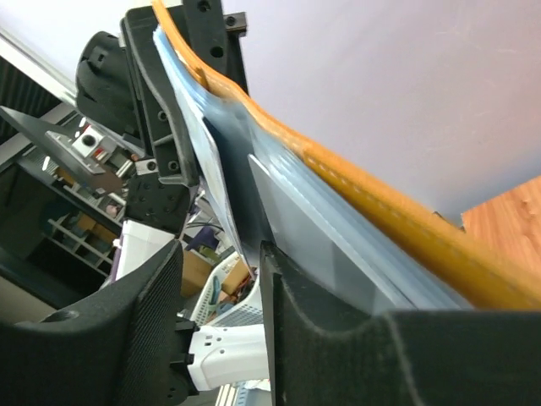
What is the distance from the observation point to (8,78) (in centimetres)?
333.3

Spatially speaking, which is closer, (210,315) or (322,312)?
(322,312)

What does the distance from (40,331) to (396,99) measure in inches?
23.43

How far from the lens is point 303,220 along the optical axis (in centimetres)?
9.9

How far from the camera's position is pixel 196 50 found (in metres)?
0.19

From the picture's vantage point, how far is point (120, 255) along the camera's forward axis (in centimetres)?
35.0

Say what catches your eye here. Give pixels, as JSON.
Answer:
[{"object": "clear silver-grey card sleeves", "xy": [288, 204]}]

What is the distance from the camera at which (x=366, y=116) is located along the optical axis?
595 mm

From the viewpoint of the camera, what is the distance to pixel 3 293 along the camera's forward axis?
3614 mm

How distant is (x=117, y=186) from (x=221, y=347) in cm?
40.0

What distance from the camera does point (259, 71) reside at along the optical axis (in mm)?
584

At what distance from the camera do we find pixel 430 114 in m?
0.57

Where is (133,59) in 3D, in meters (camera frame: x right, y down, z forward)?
(-0.080, -0.084, 0.205)

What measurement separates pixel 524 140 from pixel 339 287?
1.937ft

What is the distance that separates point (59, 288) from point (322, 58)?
425.8 centimetres

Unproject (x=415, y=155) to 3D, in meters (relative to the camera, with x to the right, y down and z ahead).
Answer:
(0.236, -0.078, 0.620)

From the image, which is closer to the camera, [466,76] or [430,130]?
[466,76]

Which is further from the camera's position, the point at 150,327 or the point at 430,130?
the point at 430,130
